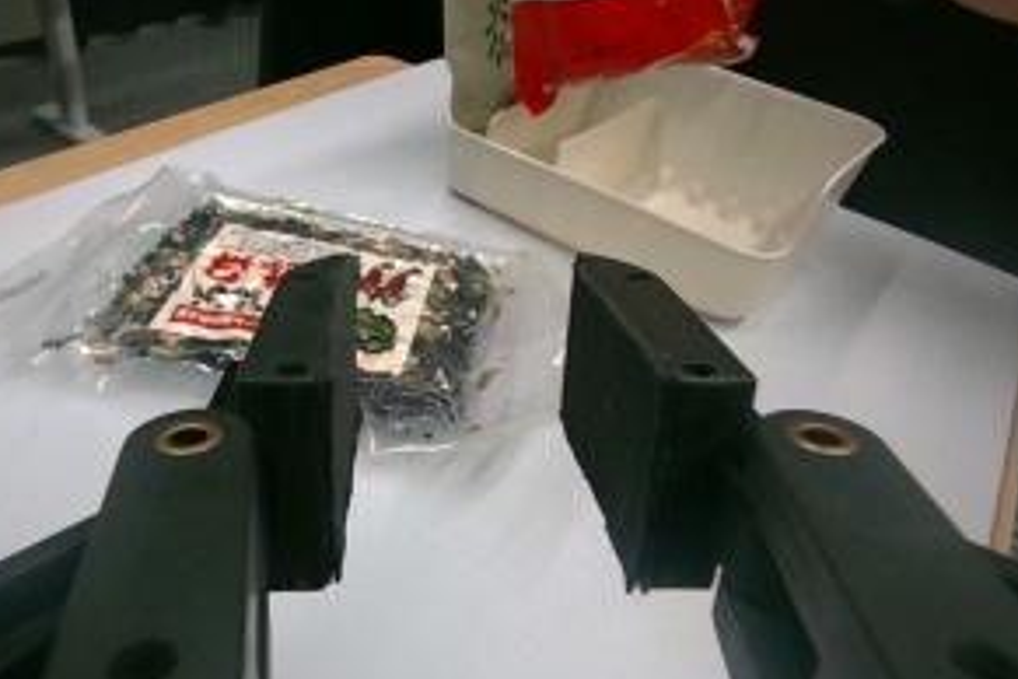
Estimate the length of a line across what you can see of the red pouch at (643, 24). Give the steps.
True size ≈ 13.3 cm
Edge pixels: (515, 24), (743, 24)
Size in the image = 743 - 515 = 228 px
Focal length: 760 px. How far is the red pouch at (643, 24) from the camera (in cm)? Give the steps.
Distance from the camera = focal length · true size / size in the image = 760 · 13.3 / 228 = 44.3 cm
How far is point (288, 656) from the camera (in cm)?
24.9
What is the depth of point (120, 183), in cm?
47.0
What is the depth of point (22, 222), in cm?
42.5
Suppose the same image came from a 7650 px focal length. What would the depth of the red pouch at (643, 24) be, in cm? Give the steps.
Distance from the camera = focal length · true size / size in the image = 7650 · 13.3 / 228 = 446.2 cm
